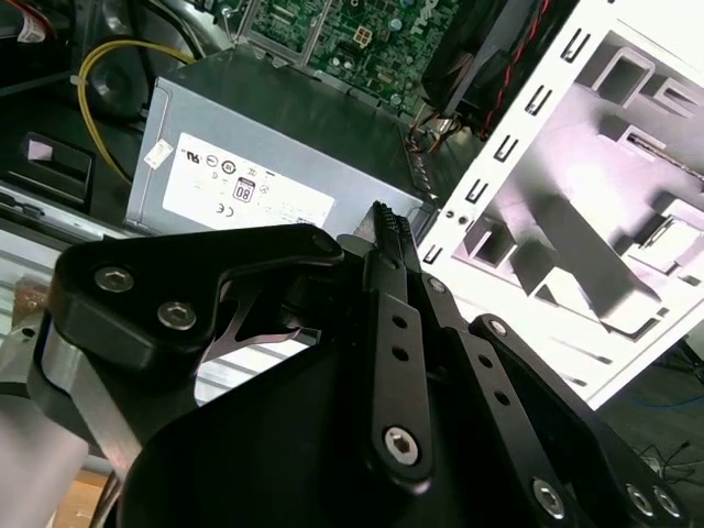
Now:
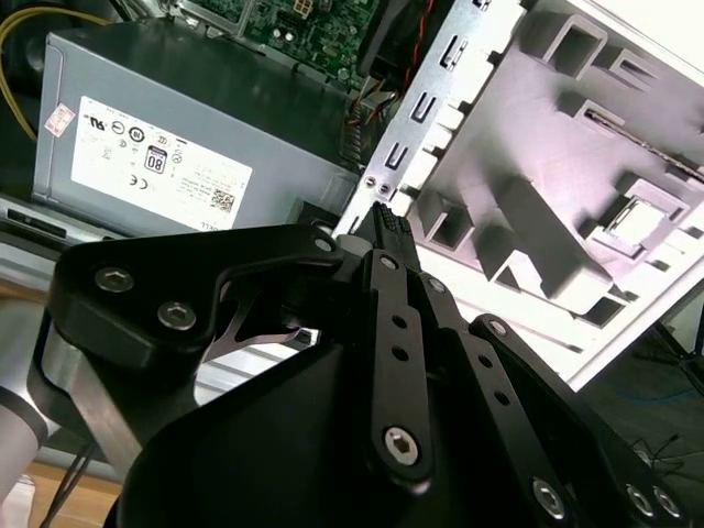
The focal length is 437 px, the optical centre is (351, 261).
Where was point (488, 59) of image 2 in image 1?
hidden
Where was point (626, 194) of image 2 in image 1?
[663, 213]
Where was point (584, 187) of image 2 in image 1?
[621, 206]
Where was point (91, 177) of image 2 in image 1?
[181, 205]
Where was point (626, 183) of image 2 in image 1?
[663, 203]
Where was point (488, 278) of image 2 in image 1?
[528, 294]
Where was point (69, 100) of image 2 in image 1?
[169, 136]
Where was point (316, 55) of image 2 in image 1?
[370, 81]
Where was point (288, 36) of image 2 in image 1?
[347, 65]
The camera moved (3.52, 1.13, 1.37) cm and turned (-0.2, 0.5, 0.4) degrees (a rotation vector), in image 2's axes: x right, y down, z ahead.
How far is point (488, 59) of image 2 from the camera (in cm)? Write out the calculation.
In image 1: hidden, so can't triangulate
Estimated depth ≈ 32.0 cm
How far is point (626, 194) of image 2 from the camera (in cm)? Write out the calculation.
In image 1: (663, 213)
Lens distortion: small
Corrected for the turn = (663, 213) rotated by (0.2, -0.5, -0.4) degrees = (657, 210)
Disparity in x = 657 - 626 = 31 px
Pixels from centre = 657 - 351 = 306 px
Depth = (focal length · move right - pixels from centre · move ahead) / disparity = (437 · 3.52 - 306 · 1.37) / 31 = (1538.24 - 419.22) / 31 = 1119.02 / 31 = 36.1 cm
